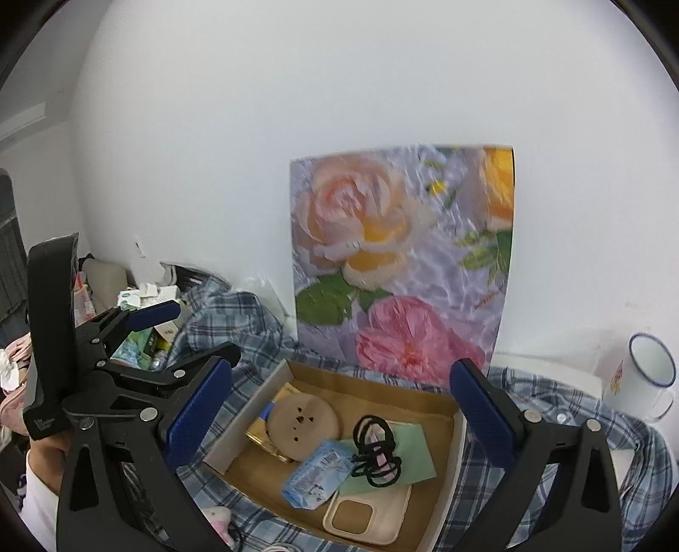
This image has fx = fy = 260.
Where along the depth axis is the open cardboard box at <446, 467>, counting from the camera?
21 centimetres.
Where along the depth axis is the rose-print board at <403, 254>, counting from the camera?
30 centimetres.
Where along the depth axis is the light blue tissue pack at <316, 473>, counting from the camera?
20 centimetres.
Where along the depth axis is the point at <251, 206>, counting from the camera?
44 centimetres.
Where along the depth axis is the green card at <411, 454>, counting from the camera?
22 centimetres.
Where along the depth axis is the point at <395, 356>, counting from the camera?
34 centimetres.
